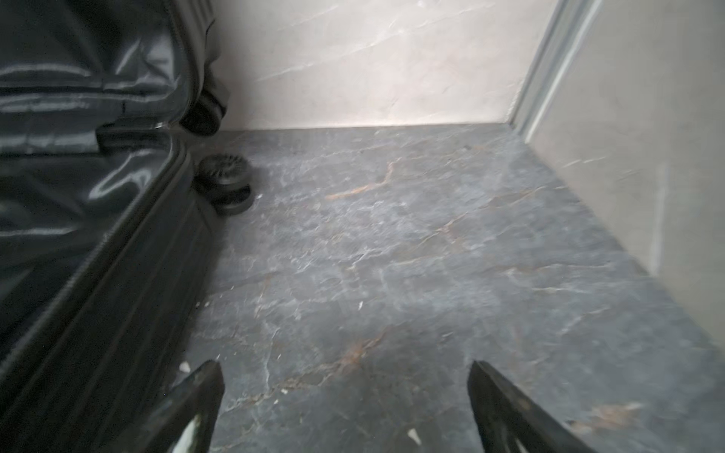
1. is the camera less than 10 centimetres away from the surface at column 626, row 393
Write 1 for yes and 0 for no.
0
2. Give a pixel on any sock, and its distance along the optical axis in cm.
I can't see the sock here.
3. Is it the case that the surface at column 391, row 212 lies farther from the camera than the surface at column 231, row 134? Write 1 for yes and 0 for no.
0
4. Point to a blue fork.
I can't answer that: there isn't a blue fork in the photo.
